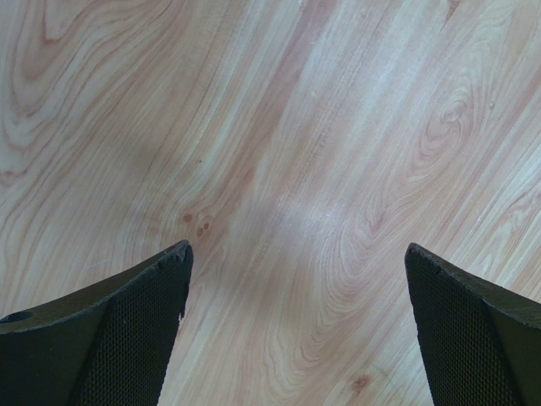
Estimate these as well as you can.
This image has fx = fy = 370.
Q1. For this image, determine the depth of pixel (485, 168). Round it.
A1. Pixel (485, 168) appears at a camera distance of 23 cm.

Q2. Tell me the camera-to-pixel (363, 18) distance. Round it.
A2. The distance between the lens and pixel (363, 18) is 19 cm.

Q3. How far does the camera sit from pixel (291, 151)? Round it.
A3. In camera coordinates, pixel (291, 151) has a depth of 21 cm.

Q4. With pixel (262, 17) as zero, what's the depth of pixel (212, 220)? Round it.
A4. Compared with pixel (262, 17), pixel (212, 220) is farther from the lens by 3 cm.

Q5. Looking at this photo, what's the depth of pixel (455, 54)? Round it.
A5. From where the picture was taken, pixel (455, 54) is about 20 cm away.

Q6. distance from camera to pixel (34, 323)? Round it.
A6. From the viewpoint of this photo, pixel (34, 323) is 7 cm away.

